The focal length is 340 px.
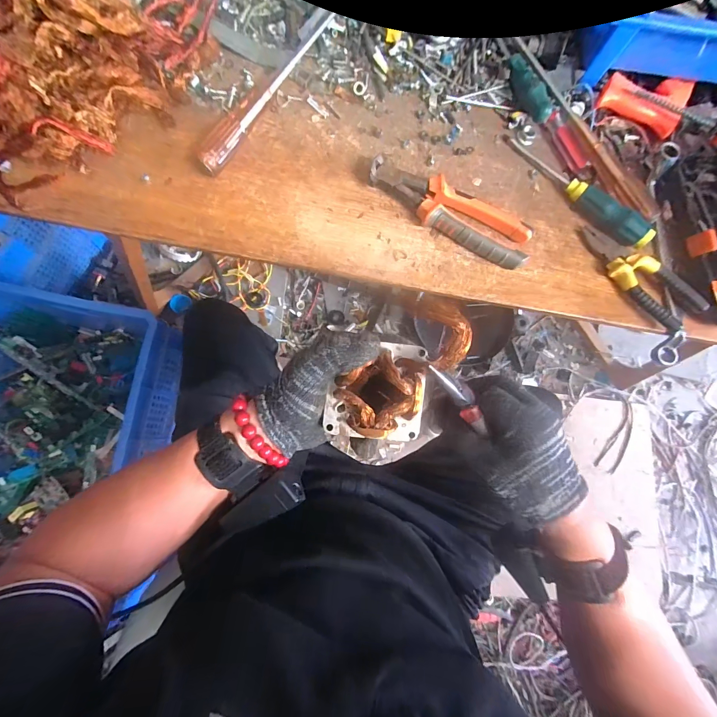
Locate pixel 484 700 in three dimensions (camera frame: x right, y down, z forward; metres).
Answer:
(0.081, 0.219, 0.215)

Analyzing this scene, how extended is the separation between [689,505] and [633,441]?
0.975 ft

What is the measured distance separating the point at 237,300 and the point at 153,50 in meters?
0.721

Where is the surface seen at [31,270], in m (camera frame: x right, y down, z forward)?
(-0.783, -0.211, 0.818)

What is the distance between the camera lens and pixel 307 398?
0.261m

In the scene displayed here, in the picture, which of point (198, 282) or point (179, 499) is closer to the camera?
point (179, 499)

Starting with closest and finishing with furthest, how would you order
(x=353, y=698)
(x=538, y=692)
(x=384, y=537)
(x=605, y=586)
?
(x=353, y=698) → (x=605, y=586) → (x=384, y=537) → (x=538, y=692)

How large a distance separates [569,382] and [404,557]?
108.3cm

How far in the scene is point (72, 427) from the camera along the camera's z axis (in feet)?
2.326

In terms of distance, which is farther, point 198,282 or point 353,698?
point 198,282

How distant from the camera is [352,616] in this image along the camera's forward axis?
0.784 ft

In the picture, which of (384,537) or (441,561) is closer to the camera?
(384,537)

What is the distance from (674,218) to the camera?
0.410 m

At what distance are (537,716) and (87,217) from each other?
1.496 m

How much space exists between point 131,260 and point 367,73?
64.9cm

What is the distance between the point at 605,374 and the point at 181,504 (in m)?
1.313

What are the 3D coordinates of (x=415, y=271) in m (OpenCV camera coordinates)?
(0.064, -0.097, 0.376)

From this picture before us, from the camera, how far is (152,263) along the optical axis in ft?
3.413

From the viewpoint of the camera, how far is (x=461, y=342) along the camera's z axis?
0.808 ft

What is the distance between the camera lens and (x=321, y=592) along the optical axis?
0.839ft

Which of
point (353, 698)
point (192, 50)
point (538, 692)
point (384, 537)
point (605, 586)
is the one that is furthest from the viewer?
point (538, 692)

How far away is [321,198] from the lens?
382mm

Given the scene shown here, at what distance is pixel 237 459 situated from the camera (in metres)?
0.275
